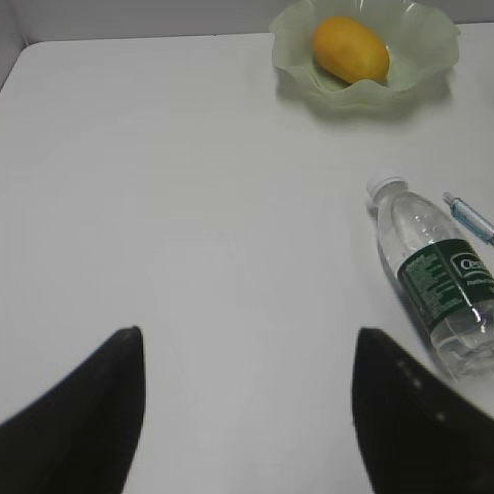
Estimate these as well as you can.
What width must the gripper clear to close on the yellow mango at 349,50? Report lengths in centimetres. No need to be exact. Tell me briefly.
Looks like 6 cm.
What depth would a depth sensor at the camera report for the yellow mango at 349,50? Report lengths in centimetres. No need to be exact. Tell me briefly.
The camera is 56 cm from the yellow mango at 349,50.
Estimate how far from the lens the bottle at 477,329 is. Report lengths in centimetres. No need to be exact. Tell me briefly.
It's about 33 cm away.
